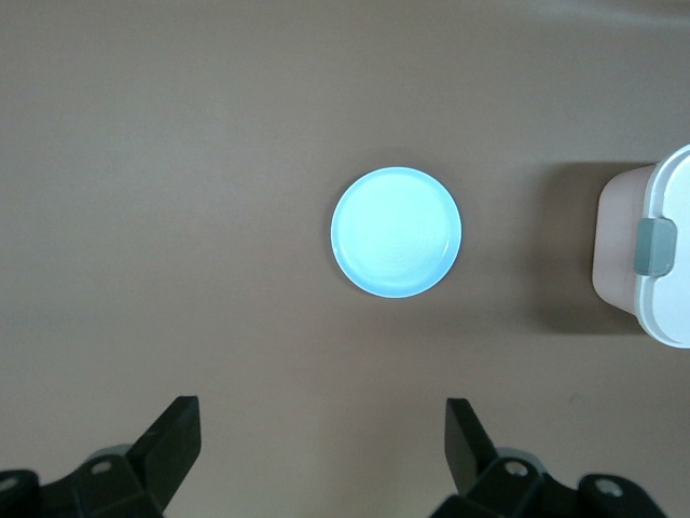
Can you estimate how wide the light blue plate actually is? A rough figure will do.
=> About 185 mm.
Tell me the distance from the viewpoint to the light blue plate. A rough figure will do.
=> The depth is 606 mm.
